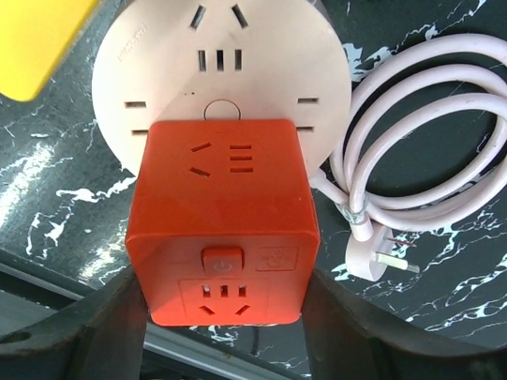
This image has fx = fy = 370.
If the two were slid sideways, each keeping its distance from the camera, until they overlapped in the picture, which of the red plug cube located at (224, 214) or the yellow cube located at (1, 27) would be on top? the yellow cube
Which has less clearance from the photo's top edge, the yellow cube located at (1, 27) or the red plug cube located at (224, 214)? the yellow cube
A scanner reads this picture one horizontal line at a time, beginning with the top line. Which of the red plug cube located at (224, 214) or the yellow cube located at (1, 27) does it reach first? the yellow cube
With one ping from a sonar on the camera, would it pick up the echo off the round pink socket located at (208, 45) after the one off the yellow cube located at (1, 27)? yes
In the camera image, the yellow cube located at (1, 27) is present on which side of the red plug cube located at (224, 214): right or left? left
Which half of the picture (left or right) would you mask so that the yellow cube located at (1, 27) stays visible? right
